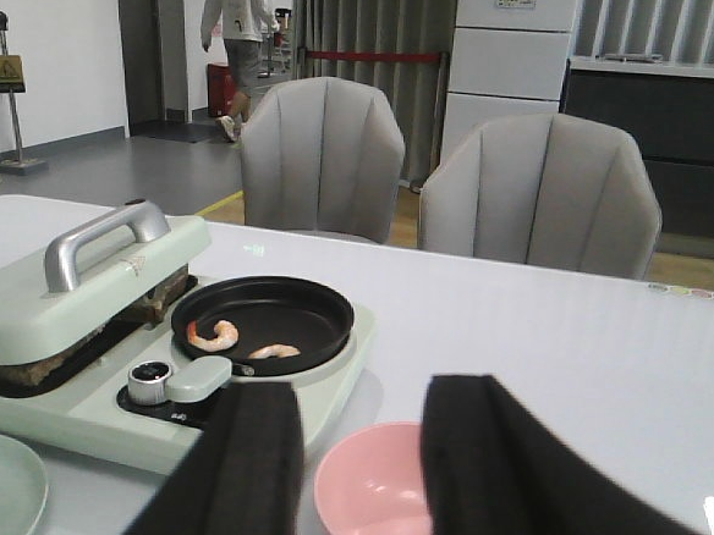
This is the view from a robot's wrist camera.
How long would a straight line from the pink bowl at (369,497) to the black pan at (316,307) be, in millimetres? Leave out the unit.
220
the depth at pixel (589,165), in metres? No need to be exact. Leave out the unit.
1.27
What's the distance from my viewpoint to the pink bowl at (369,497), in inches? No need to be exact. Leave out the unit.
17
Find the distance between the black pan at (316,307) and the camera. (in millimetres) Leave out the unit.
604
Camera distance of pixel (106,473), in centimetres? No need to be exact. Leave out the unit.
46
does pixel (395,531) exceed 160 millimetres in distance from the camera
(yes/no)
Yes
